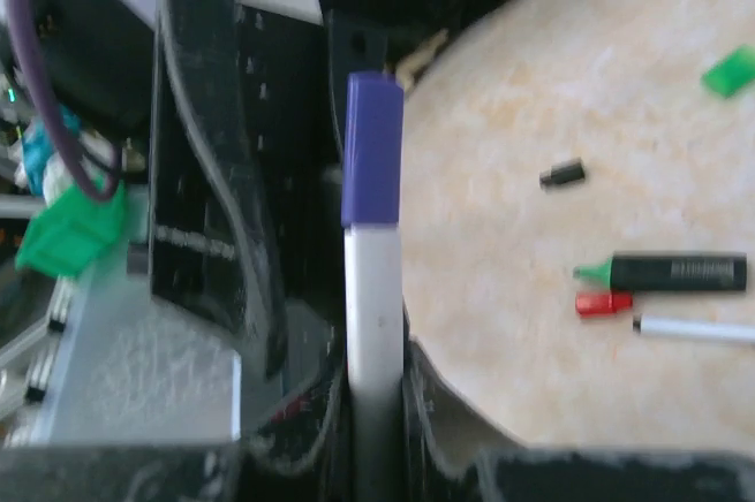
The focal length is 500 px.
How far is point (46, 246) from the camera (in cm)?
81.2
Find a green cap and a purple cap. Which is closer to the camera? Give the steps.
Green cap: pixel (594, 273), depth ≈ 33.0 cm
Purple cap: pixel (372, 135), depth ≈ 10.1 cm
Comparison: 10.1 < 33.0
Closer: purple cap
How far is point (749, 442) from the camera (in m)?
0.25
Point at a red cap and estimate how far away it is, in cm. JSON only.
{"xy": [597, 304], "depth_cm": 32.1}
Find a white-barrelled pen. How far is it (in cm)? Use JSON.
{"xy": [648, 325], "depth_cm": 30.0}
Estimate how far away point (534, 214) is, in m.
0.40
